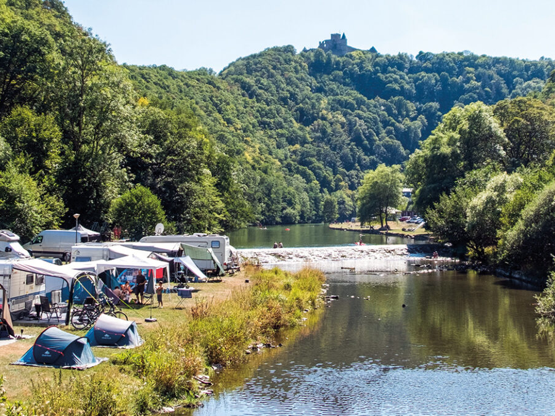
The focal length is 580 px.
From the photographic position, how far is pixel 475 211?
2087 inches

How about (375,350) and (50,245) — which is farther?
(50,245)

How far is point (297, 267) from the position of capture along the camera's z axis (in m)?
51.6

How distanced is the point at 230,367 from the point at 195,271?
12.7 meters

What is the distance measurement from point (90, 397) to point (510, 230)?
122 feet

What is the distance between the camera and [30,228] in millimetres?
41783

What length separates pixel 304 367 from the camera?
20.9 metres

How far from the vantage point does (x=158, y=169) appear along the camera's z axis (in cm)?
6182

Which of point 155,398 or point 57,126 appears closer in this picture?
point 155,398

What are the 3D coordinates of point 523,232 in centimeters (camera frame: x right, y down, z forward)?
(1758, 177, 4075)

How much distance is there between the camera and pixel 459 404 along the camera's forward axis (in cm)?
1724

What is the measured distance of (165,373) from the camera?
1646 centimetres

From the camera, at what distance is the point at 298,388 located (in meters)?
18.5

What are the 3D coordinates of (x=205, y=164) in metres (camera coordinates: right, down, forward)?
(-8.32, -5.08, 66.99)

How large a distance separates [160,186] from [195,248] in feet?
77.1

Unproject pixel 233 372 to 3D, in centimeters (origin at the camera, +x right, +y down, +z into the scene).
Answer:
(-152, 570, 1998)

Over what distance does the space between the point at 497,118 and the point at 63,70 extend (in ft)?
186

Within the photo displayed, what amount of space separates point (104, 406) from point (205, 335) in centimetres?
709

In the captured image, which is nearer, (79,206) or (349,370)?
(349,370)

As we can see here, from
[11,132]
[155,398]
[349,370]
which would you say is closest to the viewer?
[155,398]

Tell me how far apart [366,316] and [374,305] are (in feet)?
11.1

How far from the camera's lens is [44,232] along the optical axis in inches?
1628

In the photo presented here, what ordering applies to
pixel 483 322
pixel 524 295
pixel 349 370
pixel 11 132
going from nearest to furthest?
pixel 349 370, pixel 483 322, pixel 524 295, pixel 11 132
